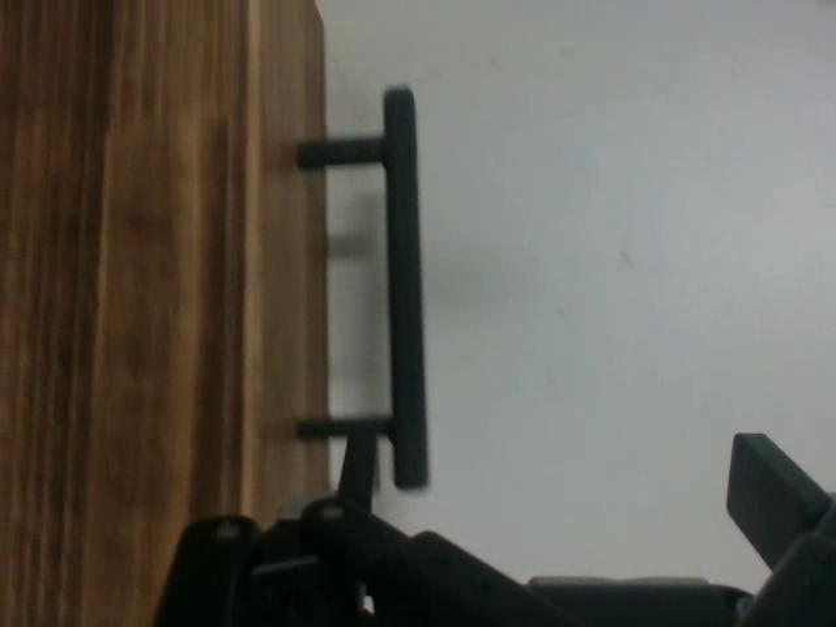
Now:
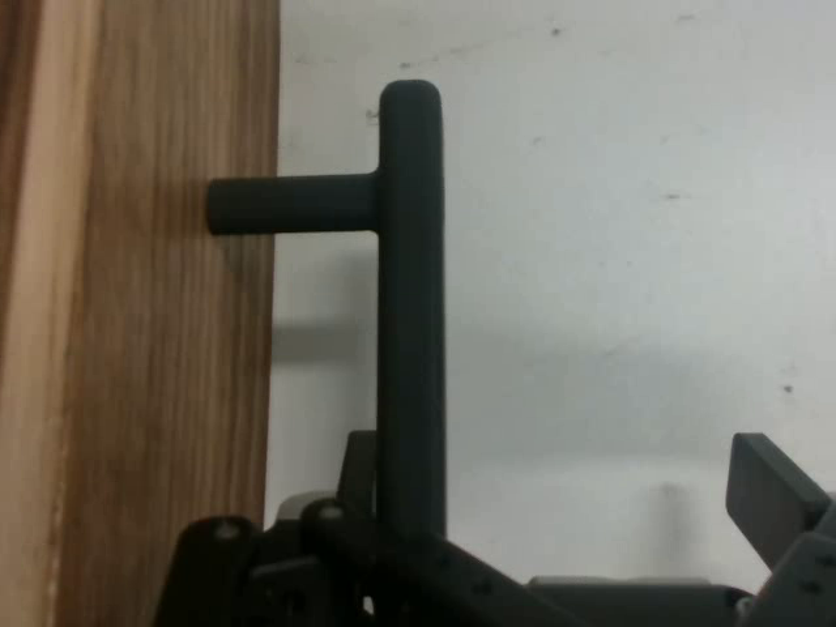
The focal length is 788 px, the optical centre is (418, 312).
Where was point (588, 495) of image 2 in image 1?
[519, 318]
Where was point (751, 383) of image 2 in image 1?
[608, 252]
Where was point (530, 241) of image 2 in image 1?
[484, 180]
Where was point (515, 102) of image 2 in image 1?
[474, 101]
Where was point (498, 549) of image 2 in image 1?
[469, 349]
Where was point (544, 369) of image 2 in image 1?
[493, 251]
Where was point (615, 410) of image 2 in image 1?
[534, 271]
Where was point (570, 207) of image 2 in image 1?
[507, 160]
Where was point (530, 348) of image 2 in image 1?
[486, 240]
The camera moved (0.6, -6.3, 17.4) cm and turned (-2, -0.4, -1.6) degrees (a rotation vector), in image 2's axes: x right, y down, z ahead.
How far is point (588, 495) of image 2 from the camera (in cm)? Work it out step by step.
Same point in image 1: (519, 318)
Lens distortion: small
Corrected for the turn = (519, 318) rotated by (2, 0.4, 1.6) degrees = (525, 293)
Disparity in y = 293 - 495 = -202 px
Pixels from centre = 293 - 312 = -19 px
Depth = (focal length · move down - pixels from centre · move ahead) / disparity = (788 · (-6.3) - (-19) · 17.4) / (-202) = (-4964.4 - (-330.6)) / (-202) = -4633.8 / (-202) = 22.9 cm
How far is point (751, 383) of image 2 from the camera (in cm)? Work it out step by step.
Same point in image 1: (608, 252)
Lens distortion: small
Corrected for the turn = (608, 252) rotated by (2, 0.4, 1.6) degrees = (616, 230)
Disparity in y = 230 - 383 = -153 px
Pixels from centre = 230 - 312 = -82 px
Depth = (focal length · move down - pixels from centre · move ahead) / disparity = (788 · (-6.3) - (-82) · 17.4) / (-153) = (-4964.4 - (-1426.8)) / (-153) = -3537.6 / (-153) = 23.1 cm
